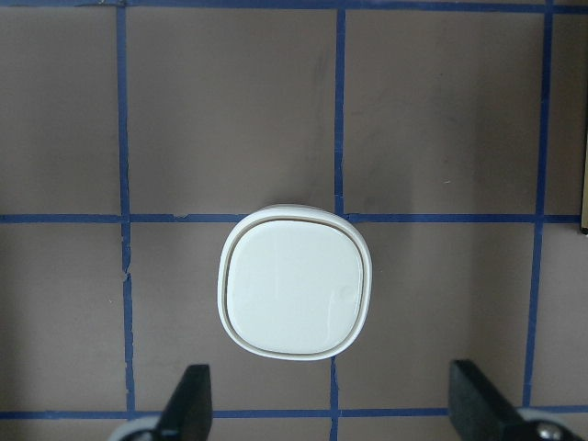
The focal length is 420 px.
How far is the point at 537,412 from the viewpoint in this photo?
0.530m

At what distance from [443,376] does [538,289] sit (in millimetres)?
157

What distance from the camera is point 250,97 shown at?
479 mm

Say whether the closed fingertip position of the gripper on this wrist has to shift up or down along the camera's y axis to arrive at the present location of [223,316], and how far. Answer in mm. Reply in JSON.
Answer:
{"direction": "down", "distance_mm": 27}

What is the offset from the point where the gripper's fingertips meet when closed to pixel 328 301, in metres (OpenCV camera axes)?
(0.015, 0.014, 0.214)

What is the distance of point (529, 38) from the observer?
48.1 cm

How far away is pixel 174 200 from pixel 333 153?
0.628 feet

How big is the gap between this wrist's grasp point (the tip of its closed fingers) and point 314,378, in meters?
0.382

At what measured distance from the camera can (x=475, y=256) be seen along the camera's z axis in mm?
507

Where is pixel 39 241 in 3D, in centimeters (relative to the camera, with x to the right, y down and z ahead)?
(-29.8, 2.7, 48.5)

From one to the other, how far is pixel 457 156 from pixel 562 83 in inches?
5.81

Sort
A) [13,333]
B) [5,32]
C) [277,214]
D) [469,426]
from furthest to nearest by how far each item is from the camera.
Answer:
[13,333] → [5,32] → [277,214] → [469,426]

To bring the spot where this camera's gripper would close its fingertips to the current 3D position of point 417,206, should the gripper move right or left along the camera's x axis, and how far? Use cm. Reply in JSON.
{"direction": "right", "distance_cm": 12.8}

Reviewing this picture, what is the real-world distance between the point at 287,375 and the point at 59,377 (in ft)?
0.896

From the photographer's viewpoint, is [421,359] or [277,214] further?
[421,359]

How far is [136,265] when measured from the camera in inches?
19.42

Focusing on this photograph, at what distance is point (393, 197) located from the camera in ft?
1.630

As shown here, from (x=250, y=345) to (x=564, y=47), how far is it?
0.477 metres

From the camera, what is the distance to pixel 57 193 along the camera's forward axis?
0.479 m

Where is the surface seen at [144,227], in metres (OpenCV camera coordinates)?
(-0.178, 0.011, 0.489)

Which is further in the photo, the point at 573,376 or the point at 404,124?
the point at 573,376

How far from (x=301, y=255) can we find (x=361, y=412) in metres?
0.270

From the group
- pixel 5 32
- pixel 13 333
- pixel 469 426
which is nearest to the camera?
pixel 469 426

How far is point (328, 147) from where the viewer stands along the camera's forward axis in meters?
0.488

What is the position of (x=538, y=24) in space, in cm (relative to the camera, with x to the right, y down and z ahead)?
(27.2, -22.0, 48.0)

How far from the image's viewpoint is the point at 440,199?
499mm
